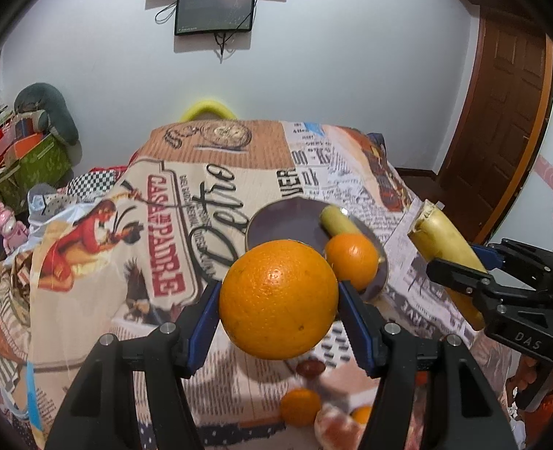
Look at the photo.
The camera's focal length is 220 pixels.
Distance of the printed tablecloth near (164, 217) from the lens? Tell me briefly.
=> The camera is 0.314 m from the printed tablecloth near (164, 217).
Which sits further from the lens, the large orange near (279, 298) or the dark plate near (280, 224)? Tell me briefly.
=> The farther one is the dark plate.
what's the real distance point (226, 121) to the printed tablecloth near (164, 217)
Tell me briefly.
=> Roughly 0.367 m.
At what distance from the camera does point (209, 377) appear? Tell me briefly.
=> It's roughly 0.166 m from the lens.
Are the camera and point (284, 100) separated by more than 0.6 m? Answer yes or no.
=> yes
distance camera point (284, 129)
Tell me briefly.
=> It's 0.575 m away.
